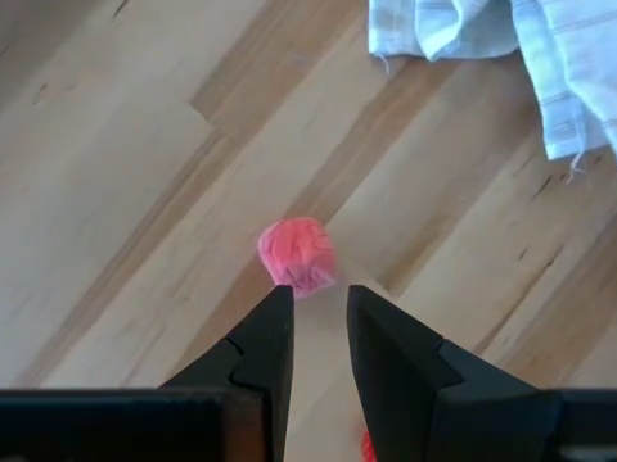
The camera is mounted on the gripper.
> Please verify whether the lens is less than 10 cm from the surface at (x=442, y=212). Return JSON.
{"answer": false}
> Could you estimate how far the surface at (x=157, y=131) is from the camera (centimeters)? A rough figure will do. Return JSON.
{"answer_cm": 15}
> Of the surface at (x=27, y=285) and the surface at (x=543, y=254), which lies nearer to the camera? Return JSON.
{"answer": "surface at (x=27, y=285)"}
> What's the straight distance from the surface at (x=442, y=212) over to the surface at (x=157, y=131) (centimeters)? A rough figure will do. Return JSON.
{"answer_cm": 12}
> How far back from the lens is the surface at (x=576, y=365) (centimeters)? A rough figure will do. Return JSON.
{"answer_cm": 19}
